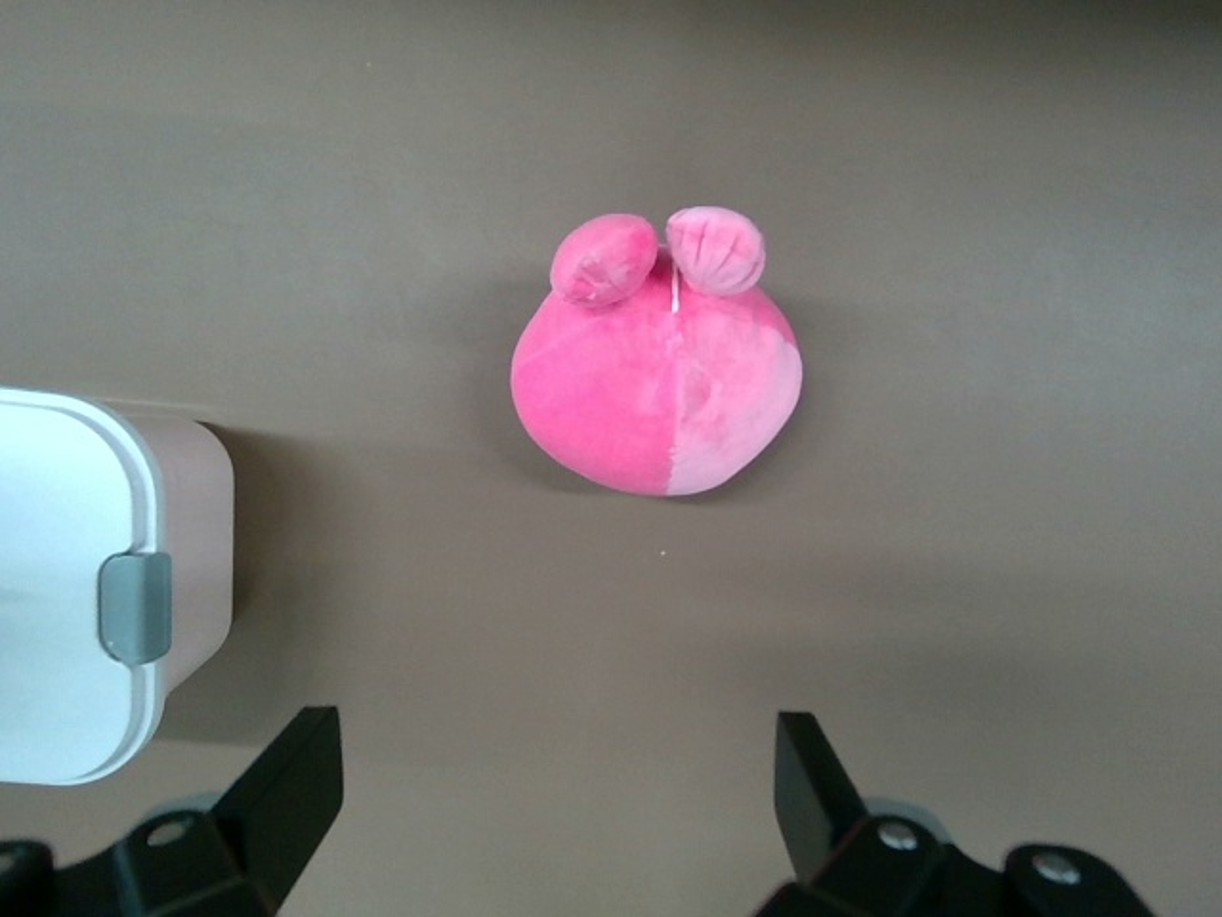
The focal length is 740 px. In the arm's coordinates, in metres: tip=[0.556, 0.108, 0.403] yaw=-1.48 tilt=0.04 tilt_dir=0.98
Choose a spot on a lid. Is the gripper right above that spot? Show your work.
Lid: at (83, 562)
Where the gripper would land: (614, 491)
Error right in the image ≈ -0.303 m
Error up in the image ≈ -0.019 m
Image right, in the arm's axes = (cos(yaw), sin(yaw)) = (cos(-1.48), sin(-1.48)) = (0.091, -0.996)
Image up, in the arm's axes = (-sin(yaw), cos(yaw)) = (0.996, 0.091)
Move = error right · image right + error up · image up = -0.303 · (0.091, -0.996) + (-0.019) · (0.996, 0.091) = (-0.046, 0.300) m
Goal = tip + move = (0.556, 0.108) + (-0.046, 0.300) = (0.510, 0.408) m
Length of the move = √((-0.046)² + 0.300²) = 0.304 m
Lined up (within 0.02 m)? 0.304 ≥ 0.02, so no
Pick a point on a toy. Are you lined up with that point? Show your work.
Toy: at (655, 377)
Where the gripper would land: (614, 491)
Error right in the image ≈ 0.028 m
Error up in the image ≈ 0.084 m
Image right, in the arm's axes = (cos(yaw), sin(yaw)) = (cos(-1.48), sin(-1.48)) = (0.091, -0.996)
Image up, in the arm's axes = (-sin(yaw), cos(yaw)) = (0.996, 0.091)
Move = error right · image right + error up · image up = 0.028 · (0.091, -0.996) + 0.084 · (0.996, 0.091) = (0.086, -0.020) m
Goal = tip + move = (0.556, 0.108) + (0.086, -0.020) = (0.642, 0.088) m
Length of the move = √(0.086² + (-0.020)²) = 0.088 m
Lined up (within 0.02 m)? 0.088 ≥ 0.02, so no
